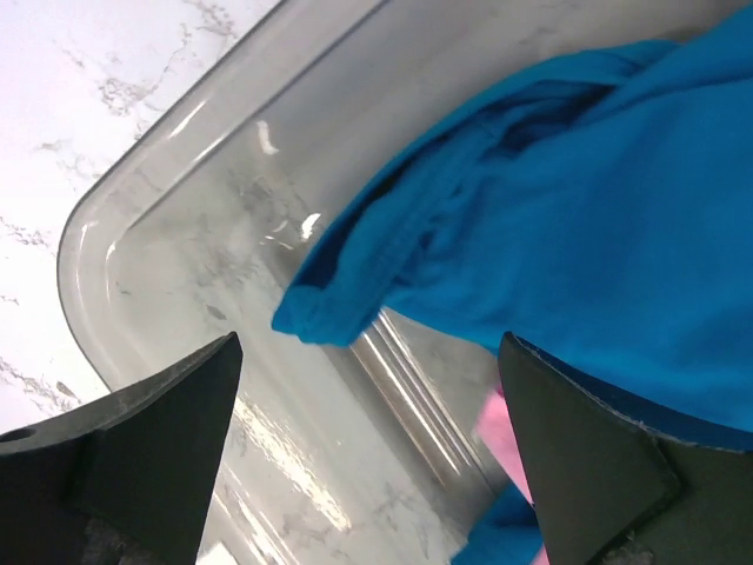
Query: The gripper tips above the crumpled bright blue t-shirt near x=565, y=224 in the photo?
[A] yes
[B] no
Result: B
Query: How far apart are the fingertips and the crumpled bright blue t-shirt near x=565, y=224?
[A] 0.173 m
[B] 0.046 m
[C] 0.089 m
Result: C
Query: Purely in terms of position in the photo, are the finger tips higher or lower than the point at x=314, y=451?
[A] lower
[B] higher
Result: B
